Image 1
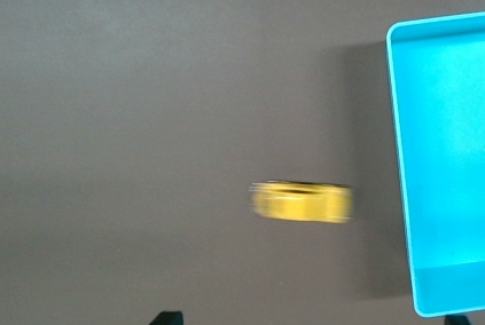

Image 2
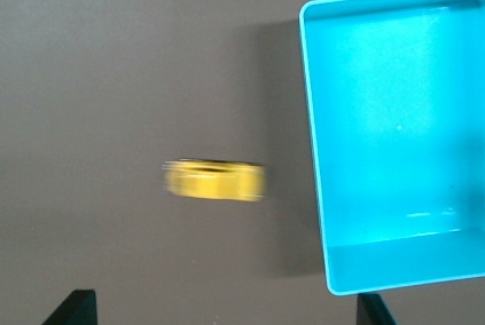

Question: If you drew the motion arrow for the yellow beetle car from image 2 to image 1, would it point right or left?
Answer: right

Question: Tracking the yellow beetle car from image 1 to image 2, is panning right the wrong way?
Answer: yes

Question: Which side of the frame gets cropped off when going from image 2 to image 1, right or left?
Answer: right

